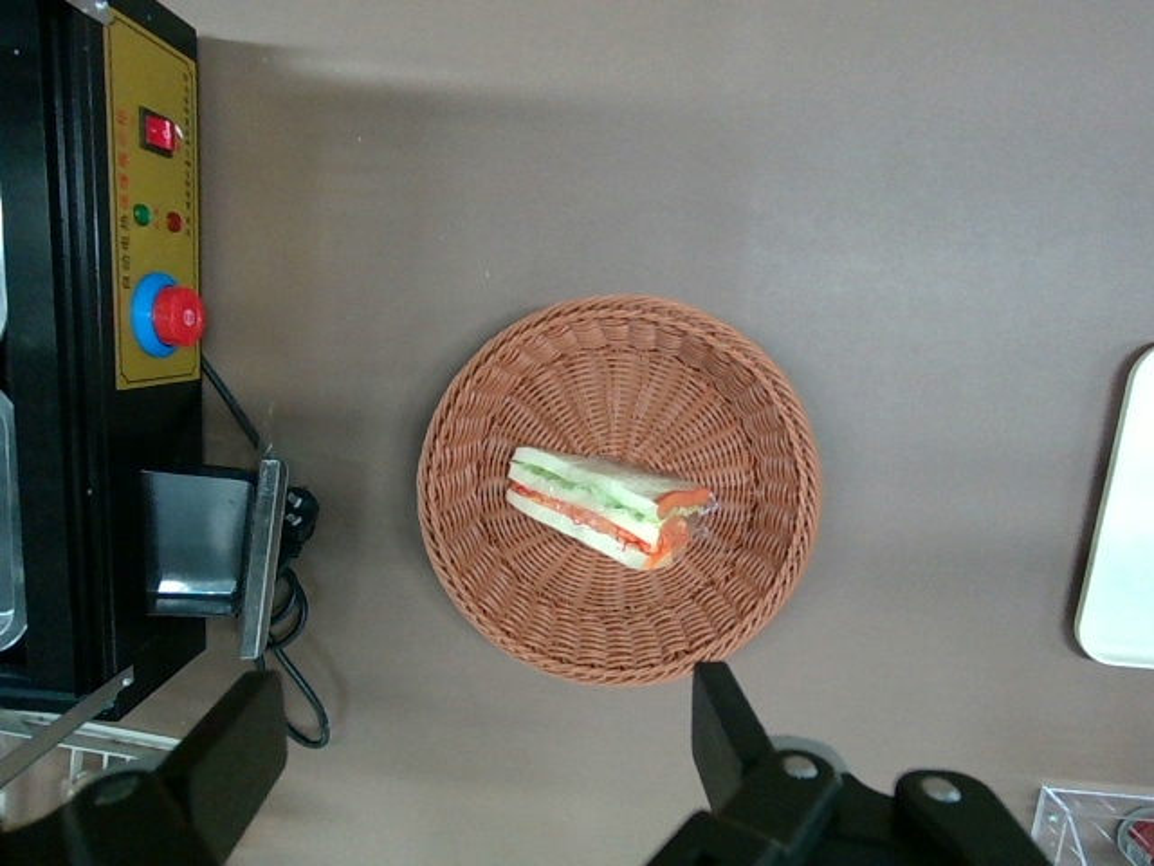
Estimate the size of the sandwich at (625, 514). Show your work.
Real span ≈ 13.9 cm
Opposite edges: (510, 483), (689, 532)
Span in pixels = √((689 - 510)² + (532 - 483)²) = 186 px
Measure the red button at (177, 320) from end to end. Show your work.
Real span ≈ 3.9 cm
Opposite edges: (177, 287), (177, 345)
Span in pixels = 345 - 287 = 58 px
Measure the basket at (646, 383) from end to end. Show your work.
Real span ≈ 28.9 cm
Opposite edges: (419, 490), (817, 490)
Span in pixels = 817 - 419 = 398 px
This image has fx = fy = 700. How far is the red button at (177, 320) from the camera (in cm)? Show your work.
Distance from the camera = focal length × real span / span in pixels = 700 × 3.9 / 58 = 47.1 cm
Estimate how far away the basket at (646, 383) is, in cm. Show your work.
Distance from the camera = focal length × real span / span in pixels = 700 × 28.9 / 398 = 50.8 cm
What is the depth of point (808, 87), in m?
0.508
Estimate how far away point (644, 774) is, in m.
0.607
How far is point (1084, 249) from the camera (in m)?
0.523
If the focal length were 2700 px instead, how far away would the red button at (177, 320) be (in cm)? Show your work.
Distance from the camera = focal length × real span / span in pixels = 2700 × 3.9 / 58 = 181.6 cm
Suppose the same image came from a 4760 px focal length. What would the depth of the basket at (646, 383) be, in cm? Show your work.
Distance from the camera = focal length × real span / span in pixels = 4760 × 28.9 / 398 = 345.6 cm
